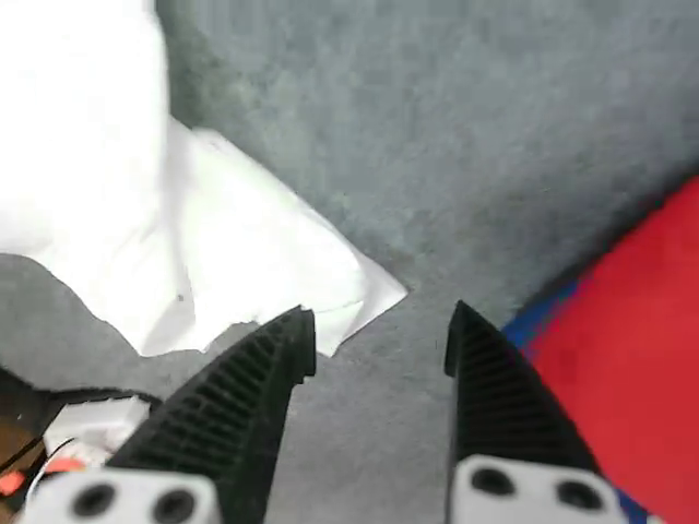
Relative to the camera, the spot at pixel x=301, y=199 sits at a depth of 174 millimetres.
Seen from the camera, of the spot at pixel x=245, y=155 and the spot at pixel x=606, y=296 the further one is the spot at pixel x=245, y=155.
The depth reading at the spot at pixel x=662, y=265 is 117 millimetres.
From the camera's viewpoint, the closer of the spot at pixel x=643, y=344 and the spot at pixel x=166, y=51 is the spot at pixel x=643, y=344.
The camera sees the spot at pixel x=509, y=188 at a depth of 162 millimetres.
